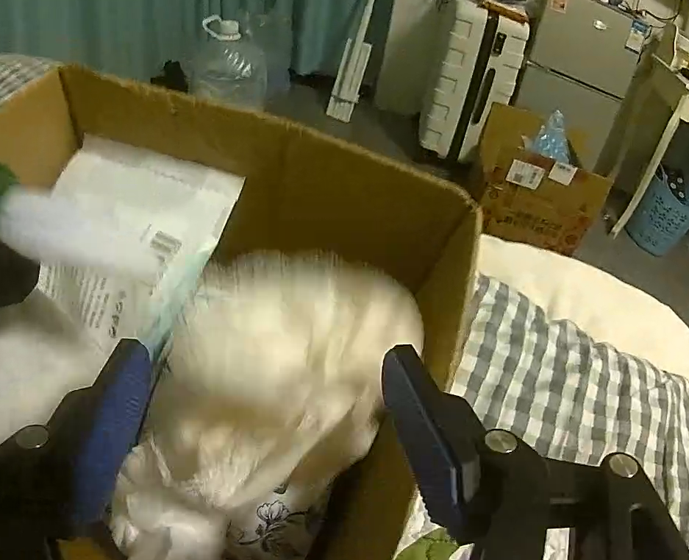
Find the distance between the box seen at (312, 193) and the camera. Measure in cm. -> 19.7cm.
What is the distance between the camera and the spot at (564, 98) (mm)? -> 1340mm.
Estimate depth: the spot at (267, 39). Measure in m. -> 1.642m.
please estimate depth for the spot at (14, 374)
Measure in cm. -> 12.4cm.
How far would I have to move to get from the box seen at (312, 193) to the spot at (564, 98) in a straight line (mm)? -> 1495mm.
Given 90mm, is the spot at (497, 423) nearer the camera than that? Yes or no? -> No.
